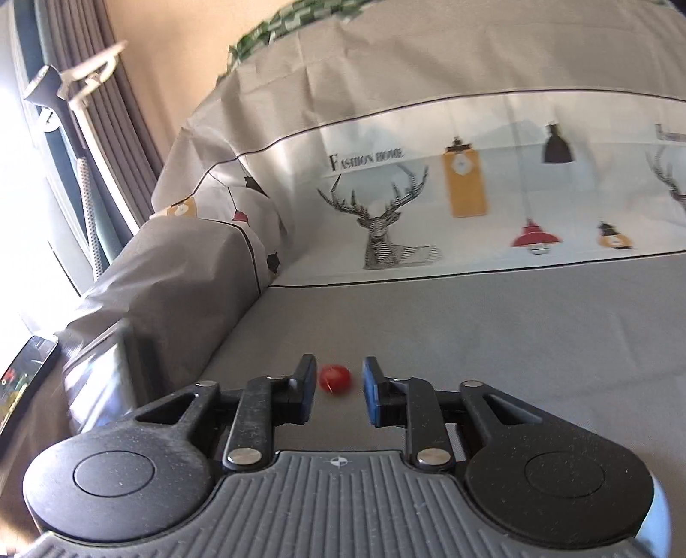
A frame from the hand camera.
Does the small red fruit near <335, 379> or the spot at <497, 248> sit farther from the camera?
The spot at <497, 248>.

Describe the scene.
A black gripper faces a grey fabric-covered surface, with a small red round object visible between its fingertips. Behind it, the fabric has a white band printed with a deer and hanging lamps. Curtains and a bright window are on the left.

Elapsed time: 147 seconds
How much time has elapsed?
147 seconds

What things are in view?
Gripper, red round object, printed grey fabric, curtains, window

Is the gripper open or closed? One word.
Open

